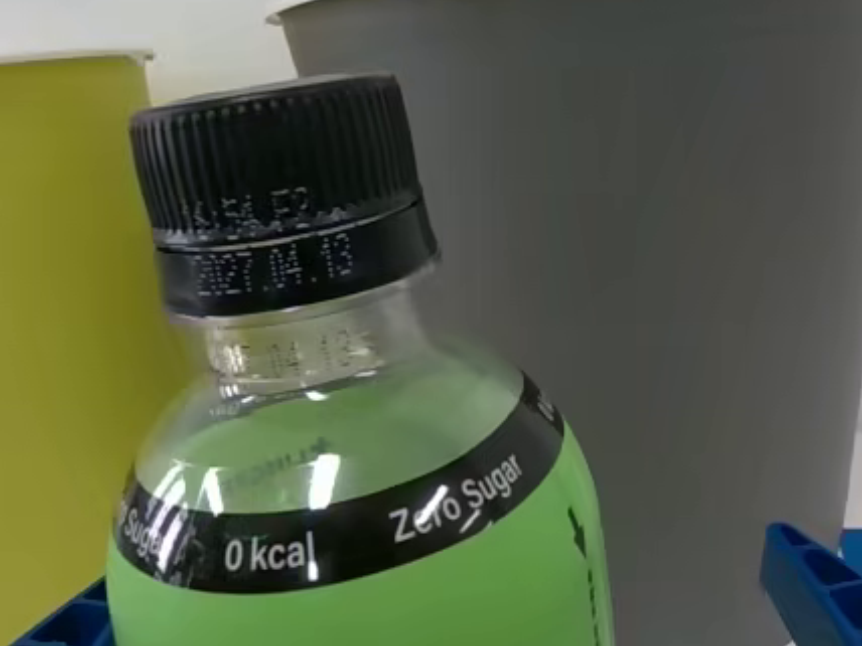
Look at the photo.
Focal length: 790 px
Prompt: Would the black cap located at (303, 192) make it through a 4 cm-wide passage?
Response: Yep

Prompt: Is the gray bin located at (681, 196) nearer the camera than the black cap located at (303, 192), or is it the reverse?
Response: black cap

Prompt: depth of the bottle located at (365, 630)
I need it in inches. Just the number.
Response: 2.9

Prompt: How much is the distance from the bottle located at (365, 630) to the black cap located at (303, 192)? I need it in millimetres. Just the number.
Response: 42

